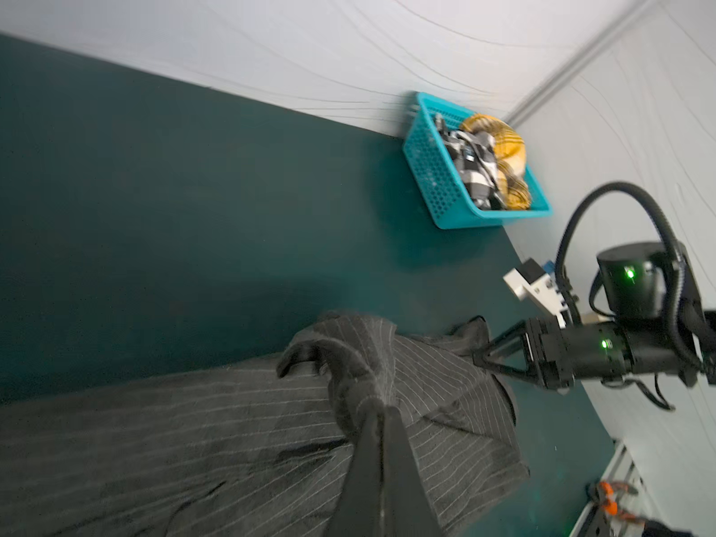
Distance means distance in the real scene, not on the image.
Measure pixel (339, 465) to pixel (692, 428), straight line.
~71.2 cm
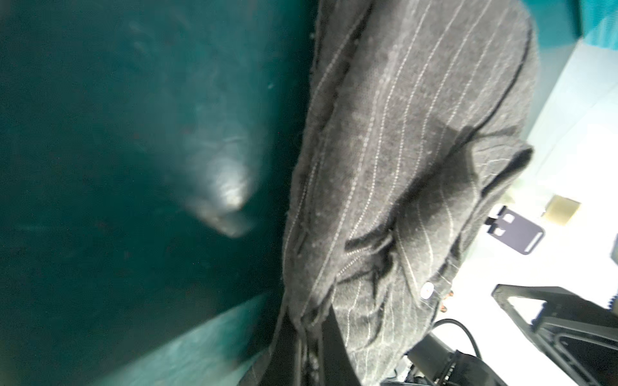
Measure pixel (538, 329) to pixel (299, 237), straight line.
~28.9 cm
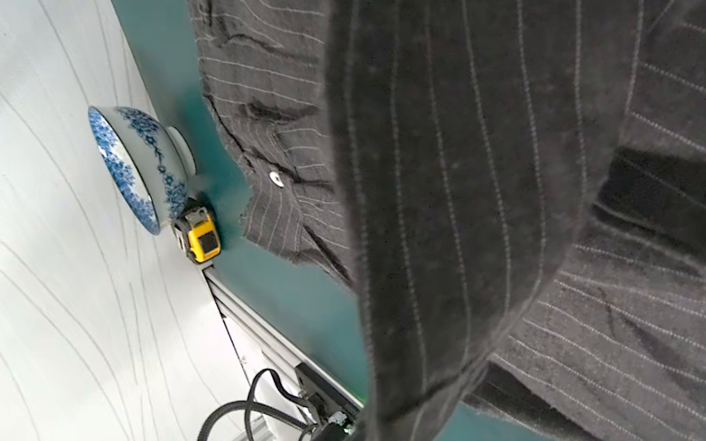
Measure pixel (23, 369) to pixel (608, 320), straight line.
~59.9 cm
